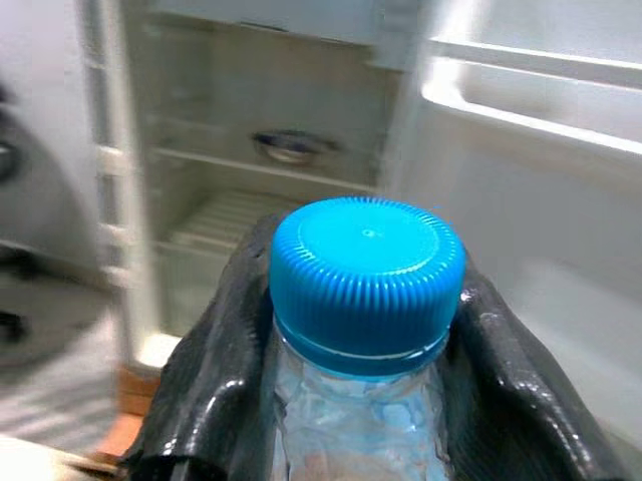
### In this image, is the blue cap at x=366, y=270 narrower than 1.2 cm? Answer yes or no.
no

### How far off is the blue cap at x=366, y=270 from whoever took this picture (cm)?
5.9 cm

